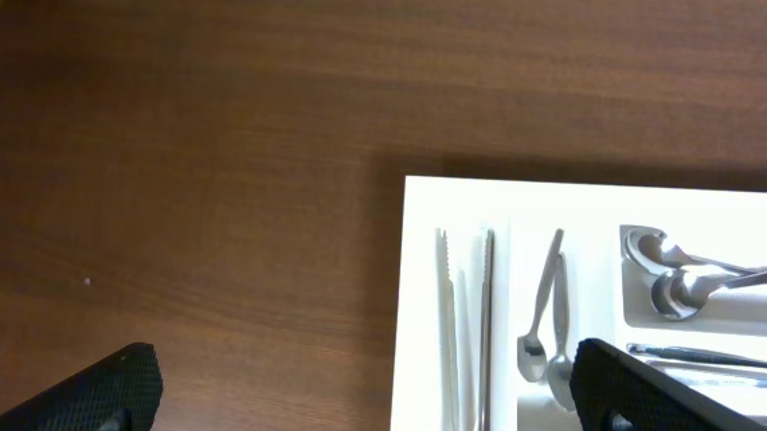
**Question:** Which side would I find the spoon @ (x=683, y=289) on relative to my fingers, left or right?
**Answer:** Right

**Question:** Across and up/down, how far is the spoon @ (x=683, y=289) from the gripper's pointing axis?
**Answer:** 10.7 inches right, then 6.0 inches down

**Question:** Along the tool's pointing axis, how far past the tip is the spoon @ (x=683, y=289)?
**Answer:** 9.3 inches

